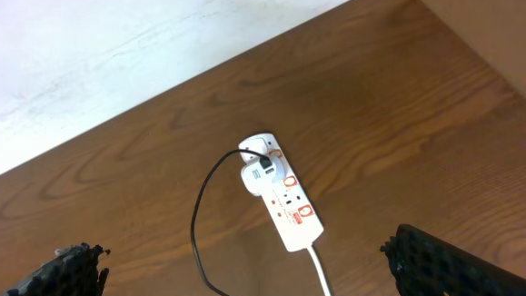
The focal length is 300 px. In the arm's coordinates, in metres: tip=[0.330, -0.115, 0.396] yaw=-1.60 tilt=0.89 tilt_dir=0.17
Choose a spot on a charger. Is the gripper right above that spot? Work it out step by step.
Charger: at (259, 175)
Going straight down, the gripper lands at: (296, 283)
Offset right in the image: about -0.044 m
Offset up in the image: about 0.161 m
Image right, in the arm's axes = (cos(yaw), sin(yaw)) = (cos(-1.60), sin(-1.60)) = (-0.029, -1.000)
Image up, in the arm's axes = (-sin(yaw), cos(yaw)) = (1.000, -0.029)
Move = offset right * image right + offset up * image up = -0.044 * (-0.029, -1.000) + 0.161 * (1.000, -0.029) = (0.162, 0.039) m
New position = tip + move = (0.330, -0.115) + (0.162, 0.039) = (0.492, -0.076) m
Distance to move = sqrt(0.162^2 + 0.039^2) = 0.167 m
Lined up (within 0.02 m)? 0.167 >= 0.02, so no
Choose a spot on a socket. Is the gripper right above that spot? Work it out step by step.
Socket: at (282, 201)
Going straight down, the gripper lands at: (296, 283)
Offset right in the image: about -0.011 m
Offset up in the image: about 0.126 m
Image right, in the arm's axes = (cos(yaw), sin(yaw)) = (cos(-1.60), sin(-1.60)) = (-0.029, -1.000)
Image up, in the arm's axes = (-sin(yaw), cos(yaw)) = (1.000, -0.029)
Move = offset right * image right + offset up * image up = -0.011 * (-0.029, -1.000) + 0.126 * (1.000, -0.029) = (0.126, 0.007) m
New position = tip + move = (0.330, -0.115) + (0.126, 0.007) = (0.456, -0.108) m
Distance to move = sqrt(0.126^2 + 0.007^2) = 0.126 m
Lined up (within 0.02 m)? 0.126 >= 0.02, so no
